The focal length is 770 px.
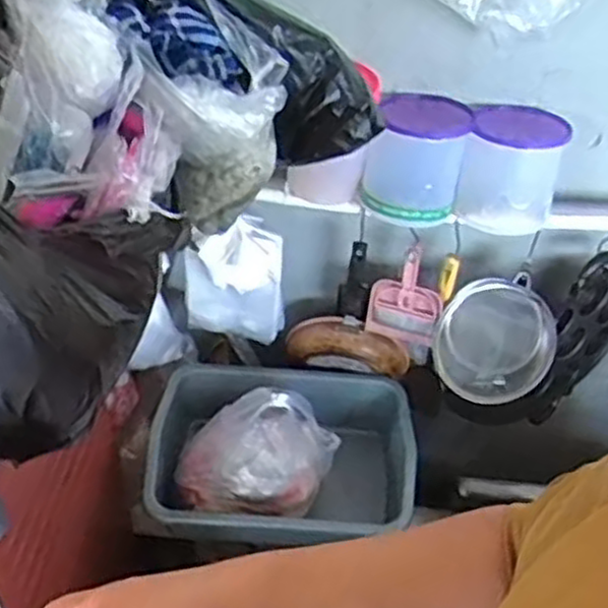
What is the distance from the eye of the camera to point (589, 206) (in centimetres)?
120.4

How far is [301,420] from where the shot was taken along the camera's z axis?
46.73 inches

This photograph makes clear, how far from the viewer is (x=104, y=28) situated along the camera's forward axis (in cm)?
63.1

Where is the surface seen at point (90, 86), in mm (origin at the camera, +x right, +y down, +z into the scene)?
(-165, -169, 607)

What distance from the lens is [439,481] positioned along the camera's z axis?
165.0 centimetres

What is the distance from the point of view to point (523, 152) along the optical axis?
1.032 meters

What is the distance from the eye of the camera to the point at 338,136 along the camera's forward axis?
2.697ft

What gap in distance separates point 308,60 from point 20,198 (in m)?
0.314

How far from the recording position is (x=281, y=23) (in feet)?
2.346

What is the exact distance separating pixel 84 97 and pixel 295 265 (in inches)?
30.55

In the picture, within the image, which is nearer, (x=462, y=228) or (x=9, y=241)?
(x=9, y=241)

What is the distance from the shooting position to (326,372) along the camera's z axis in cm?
138.4

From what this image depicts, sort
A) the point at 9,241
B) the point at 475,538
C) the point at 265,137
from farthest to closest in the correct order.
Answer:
the point at 265,137 > the point at 9,241 > the point at 475,538

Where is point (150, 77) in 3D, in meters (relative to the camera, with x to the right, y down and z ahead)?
(-0.129, -0.190, 0.656)

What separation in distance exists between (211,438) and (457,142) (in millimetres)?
583

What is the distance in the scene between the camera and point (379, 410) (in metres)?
1.399

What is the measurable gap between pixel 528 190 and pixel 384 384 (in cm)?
45.4

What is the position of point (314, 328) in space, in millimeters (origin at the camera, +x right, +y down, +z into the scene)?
(19, 44, 1367)

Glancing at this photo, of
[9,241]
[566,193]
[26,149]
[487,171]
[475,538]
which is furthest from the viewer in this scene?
[566,193]

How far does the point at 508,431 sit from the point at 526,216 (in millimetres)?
609

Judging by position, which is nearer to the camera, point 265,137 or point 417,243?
point 265,137

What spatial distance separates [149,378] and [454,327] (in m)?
0.578

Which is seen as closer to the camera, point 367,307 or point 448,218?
point 448,218
